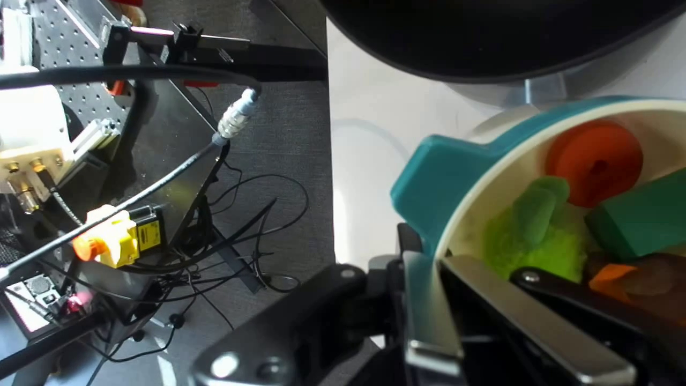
range to point (360, 54): 24.9 cm.
point (459, 314) distance from viewpoint: 9.3 cm.
point (274, 192) distance from viewpoint: 138.2 cm.
camera-to-point (87, 35) distance: 51.6 cm.
viewer distance to point (555, 332): 8.7 cm.
point (178, 320) depth estimate: 181.6 cm.
range to point (26, 127): 54.3 cm.
Euclidean distance point (360, 54) to point (459, 314): 19.6 cm.
